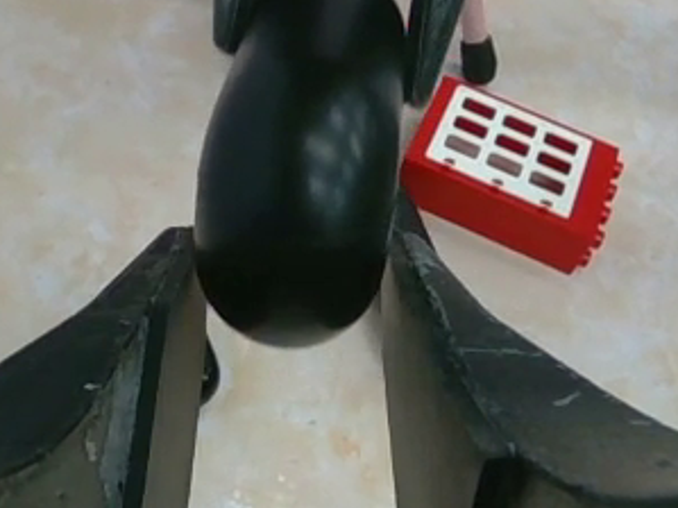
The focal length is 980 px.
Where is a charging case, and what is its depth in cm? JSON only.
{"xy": [298, 157], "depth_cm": 12.3}
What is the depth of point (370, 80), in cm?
13.4
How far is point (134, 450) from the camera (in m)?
0.09
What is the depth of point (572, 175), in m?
0.48
